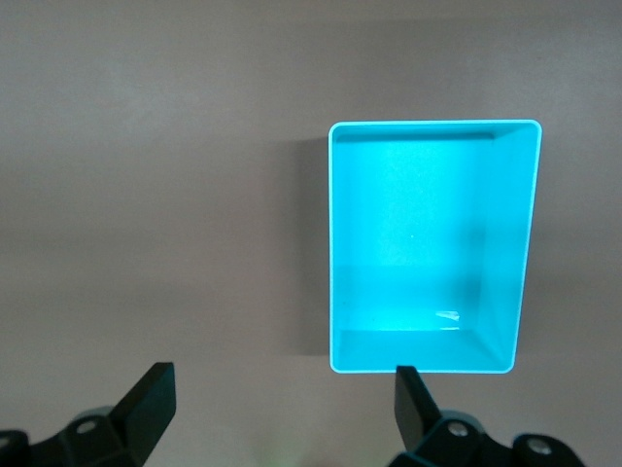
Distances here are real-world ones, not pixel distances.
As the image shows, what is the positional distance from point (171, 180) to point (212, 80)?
0.470 ft

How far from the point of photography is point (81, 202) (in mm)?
524

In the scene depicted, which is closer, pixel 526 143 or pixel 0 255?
pixel 526 143

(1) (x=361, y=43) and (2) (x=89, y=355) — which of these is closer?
(1) (x=361, y=43)

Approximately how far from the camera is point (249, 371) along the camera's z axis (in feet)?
1.873

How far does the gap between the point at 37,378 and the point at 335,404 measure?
0.470 m

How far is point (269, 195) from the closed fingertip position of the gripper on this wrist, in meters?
0.370

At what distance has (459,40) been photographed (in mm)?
463

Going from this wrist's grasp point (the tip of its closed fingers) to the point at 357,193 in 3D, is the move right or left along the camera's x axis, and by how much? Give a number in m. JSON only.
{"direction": "right", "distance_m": 0.070}

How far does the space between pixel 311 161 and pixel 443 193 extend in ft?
0.600

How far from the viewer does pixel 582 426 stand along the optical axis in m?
0.571

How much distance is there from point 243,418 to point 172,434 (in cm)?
12.1

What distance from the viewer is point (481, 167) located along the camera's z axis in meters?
0.495

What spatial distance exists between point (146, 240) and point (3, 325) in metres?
0.271

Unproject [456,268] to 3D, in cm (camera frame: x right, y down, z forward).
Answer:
(20.1, 4.6, 52.9)

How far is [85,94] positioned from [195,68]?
0.154 metres

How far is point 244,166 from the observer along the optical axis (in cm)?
50.5

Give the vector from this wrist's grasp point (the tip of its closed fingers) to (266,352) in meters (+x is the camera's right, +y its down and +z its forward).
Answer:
(-0.059, 0.116, 0.400)

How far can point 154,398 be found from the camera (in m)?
0.131

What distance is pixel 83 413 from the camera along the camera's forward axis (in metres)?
0.600

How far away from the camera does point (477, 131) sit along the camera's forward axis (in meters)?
0.460

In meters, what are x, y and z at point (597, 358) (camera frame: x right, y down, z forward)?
(0.417, 0.181, 0.547)

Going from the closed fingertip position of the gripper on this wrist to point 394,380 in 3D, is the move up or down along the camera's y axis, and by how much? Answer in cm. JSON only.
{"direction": "down", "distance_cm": 16.1}

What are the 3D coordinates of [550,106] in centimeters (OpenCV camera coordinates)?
(30.3, -16.4, 47.5)
